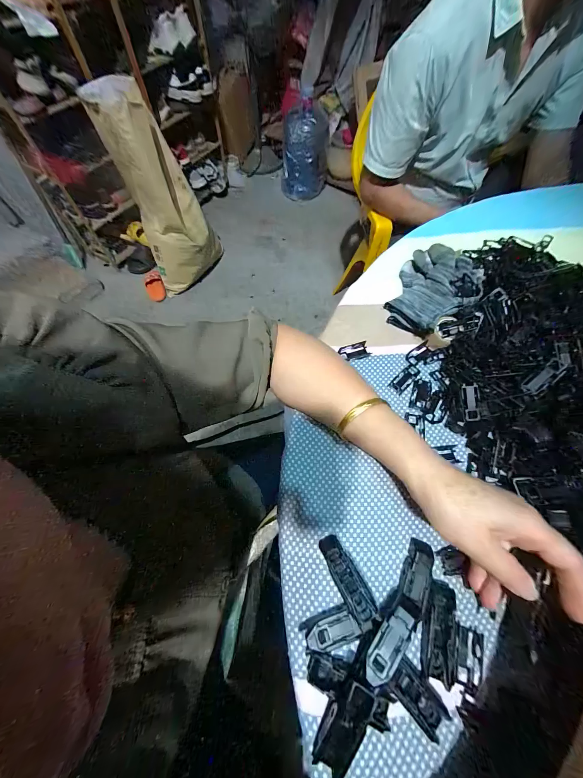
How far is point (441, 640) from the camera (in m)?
0.216
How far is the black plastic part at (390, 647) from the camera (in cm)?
20.3
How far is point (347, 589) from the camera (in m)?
0.224
